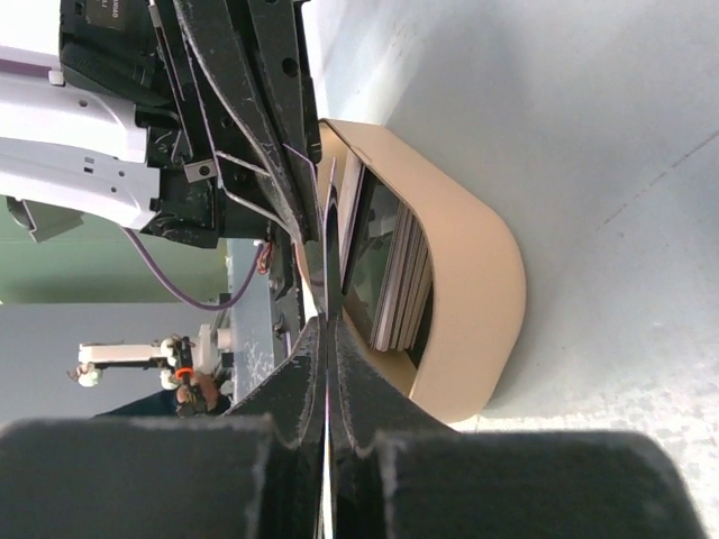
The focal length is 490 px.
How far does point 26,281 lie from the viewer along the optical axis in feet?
6.795

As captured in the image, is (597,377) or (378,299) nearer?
(597,377)

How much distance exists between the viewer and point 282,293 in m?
0.534

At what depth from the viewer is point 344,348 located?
11.2 cm

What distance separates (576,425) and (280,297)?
1.366ft

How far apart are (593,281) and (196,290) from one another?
7.676 feet

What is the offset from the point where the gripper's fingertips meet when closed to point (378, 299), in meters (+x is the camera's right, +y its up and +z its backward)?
(0.019, 0.002, -0.092)

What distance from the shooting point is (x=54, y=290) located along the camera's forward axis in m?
2.149

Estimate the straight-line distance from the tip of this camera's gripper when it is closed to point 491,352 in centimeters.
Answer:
6.5

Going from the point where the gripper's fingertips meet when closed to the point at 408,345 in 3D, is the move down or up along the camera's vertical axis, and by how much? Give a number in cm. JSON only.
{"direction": "down", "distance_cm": 2.1}

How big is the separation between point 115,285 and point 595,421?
239.1cm

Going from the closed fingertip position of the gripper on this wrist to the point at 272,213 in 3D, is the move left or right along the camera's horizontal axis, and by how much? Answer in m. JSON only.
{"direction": "left", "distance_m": 0.034}

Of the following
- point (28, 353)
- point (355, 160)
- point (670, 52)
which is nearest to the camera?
point (670, 52)

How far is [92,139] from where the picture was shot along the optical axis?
1.110ft

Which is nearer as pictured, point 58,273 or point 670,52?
point 670,52

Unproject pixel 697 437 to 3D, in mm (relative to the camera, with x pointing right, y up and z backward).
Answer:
(85, -43, -126)

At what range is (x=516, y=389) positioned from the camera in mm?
189

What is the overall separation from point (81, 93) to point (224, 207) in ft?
0.691

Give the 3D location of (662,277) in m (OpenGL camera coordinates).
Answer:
(0.082, -0.002, -0.135)

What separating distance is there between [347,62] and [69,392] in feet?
6.785

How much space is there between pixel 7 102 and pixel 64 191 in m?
0.119

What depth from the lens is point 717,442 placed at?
4.80 inches

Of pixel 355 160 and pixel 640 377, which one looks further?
pixel 355 160

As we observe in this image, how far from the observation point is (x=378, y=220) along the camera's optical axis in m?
0.247

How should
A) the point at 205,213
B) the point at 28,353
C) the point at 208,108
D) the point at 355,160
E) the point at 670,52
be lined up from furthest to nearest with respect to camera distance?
the point at 28,353 > the point at 205,213 > the point at 355,160 > the point at 208,108 > the point at 670,52

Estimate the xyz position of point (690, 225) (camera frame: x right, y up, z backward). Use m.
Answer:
(0.085, 0.011, -0.128)

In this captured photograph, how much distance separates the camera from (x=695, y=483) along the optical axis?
127mm
